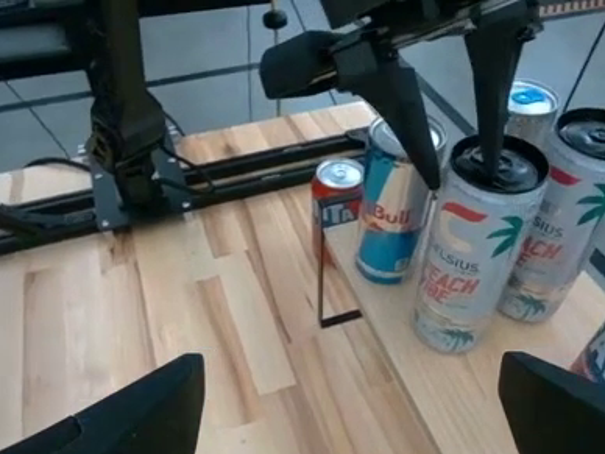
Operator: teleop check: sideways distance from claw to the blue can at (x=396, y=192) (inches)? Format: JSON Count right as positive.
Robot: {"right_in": 1.9}
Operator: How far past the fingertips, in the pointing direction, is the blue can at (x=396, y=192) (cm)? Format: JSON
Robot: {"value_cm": 24.7}
